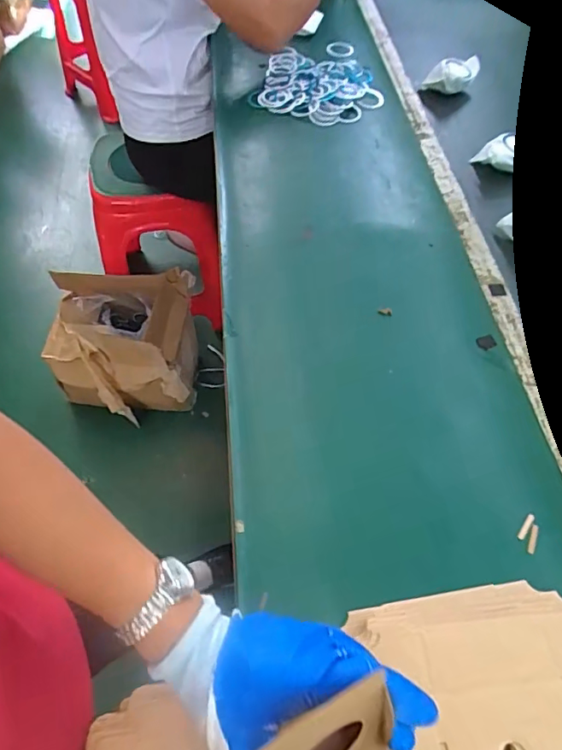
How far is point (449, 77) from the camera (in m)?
0.957
